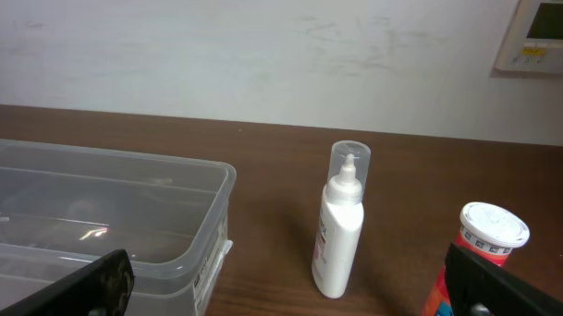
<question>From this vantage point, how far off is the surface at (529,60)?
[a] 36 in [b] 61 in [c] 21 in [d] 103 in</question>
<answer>c</answer>
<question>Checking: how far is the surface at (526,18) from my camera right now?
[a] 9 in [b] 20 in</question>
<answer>b</answer>
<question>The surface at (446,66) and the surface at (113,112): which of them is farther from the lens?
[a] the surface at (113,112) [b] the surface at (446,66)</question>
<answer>a</answer>
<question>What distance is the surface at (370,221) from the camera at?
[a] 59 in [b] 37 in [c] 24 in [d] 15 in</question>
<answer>d</answer>
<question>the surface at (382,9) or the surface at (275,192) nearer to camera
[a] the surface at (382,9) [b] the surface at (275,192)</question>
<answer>b</answer>
